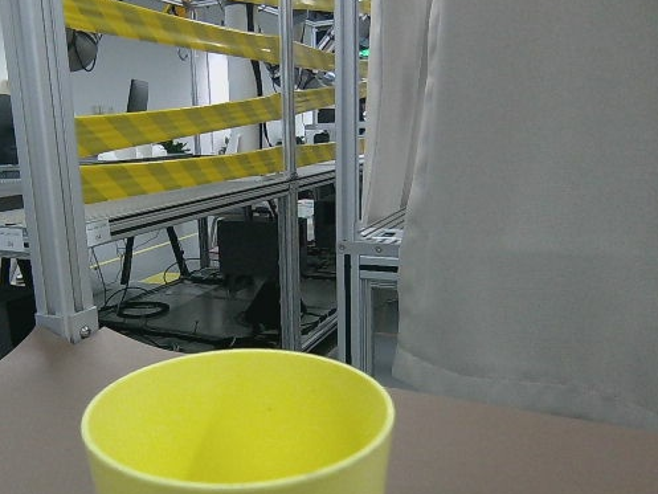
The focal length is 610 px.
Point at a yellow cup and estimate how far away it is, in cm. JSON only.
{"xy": [238, 461], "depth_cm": 19.2}
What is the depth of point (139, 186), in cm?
155.4
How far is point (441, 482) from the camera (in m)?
0.279
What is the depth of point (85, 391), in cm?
38.6
